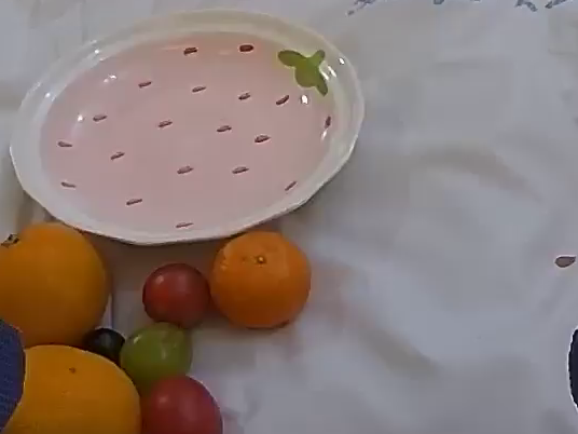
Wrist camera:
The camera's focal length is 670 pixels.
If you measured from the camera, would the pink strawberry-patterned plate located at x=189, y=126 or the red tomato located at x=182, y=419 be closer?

The red tomato

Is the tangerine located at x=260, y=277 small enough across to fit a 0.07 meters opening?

Yes

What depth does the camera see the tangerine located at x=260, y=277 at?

28.0 centimeters

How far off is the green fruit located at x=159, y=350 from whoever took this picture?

26.4 centimeters

